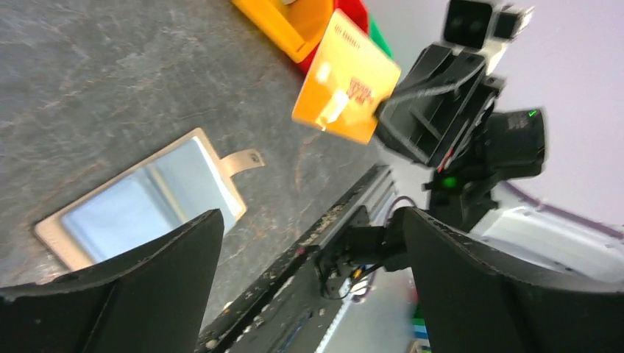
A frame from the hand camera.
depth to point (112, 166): 0.25m.
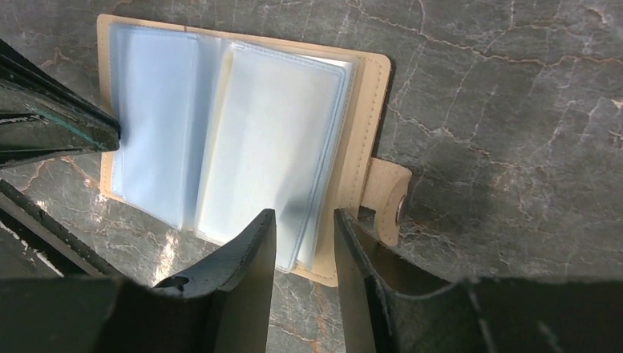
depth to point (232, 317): 0.06m.
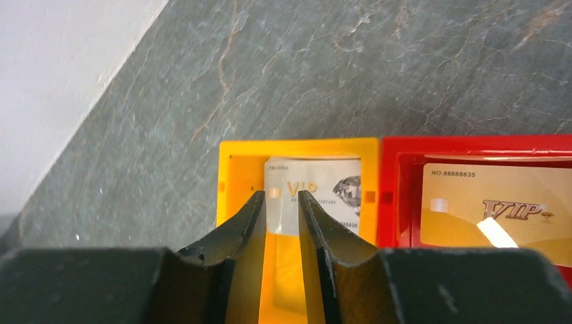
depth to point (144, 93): 0.40m.
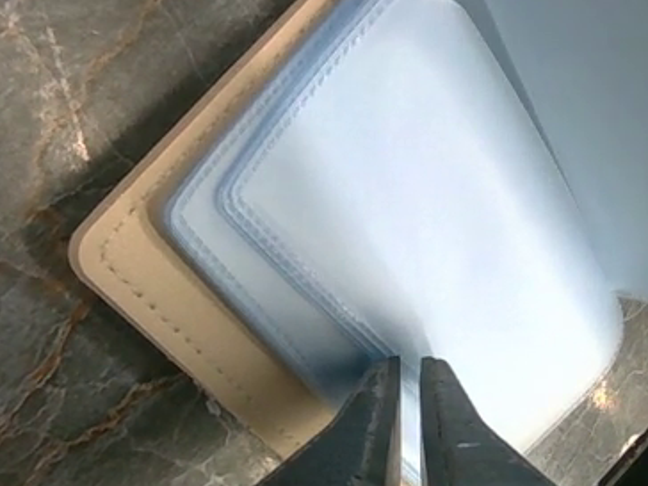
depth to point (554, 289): 0.16m.
